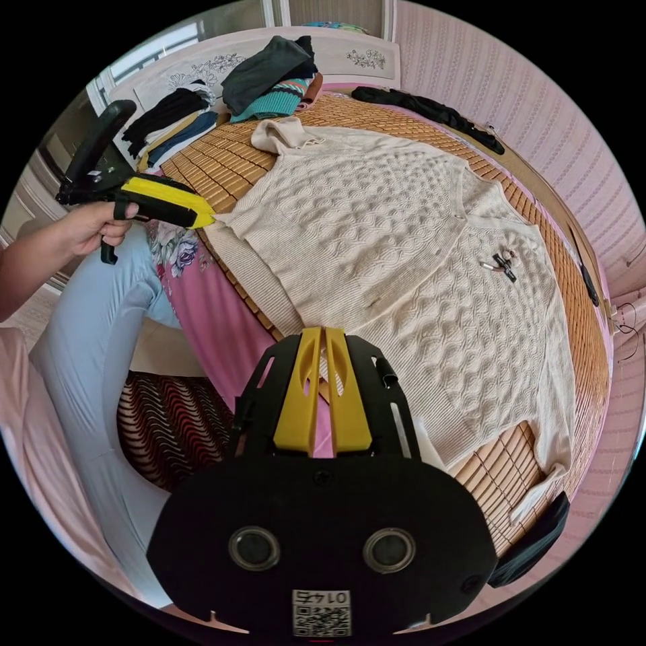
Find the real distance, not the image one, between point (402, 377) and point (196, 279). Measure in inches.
10.7 inches.

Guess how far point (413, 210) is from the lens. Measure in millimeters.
220 millimeters.

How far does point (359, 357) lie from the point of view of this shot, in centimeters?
9.3 centimeters.

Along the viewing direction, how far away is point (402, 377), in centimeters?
16.8 centimeters.

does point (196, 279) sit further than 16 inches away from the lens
No.

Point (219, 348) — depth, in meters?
0.192 meters.

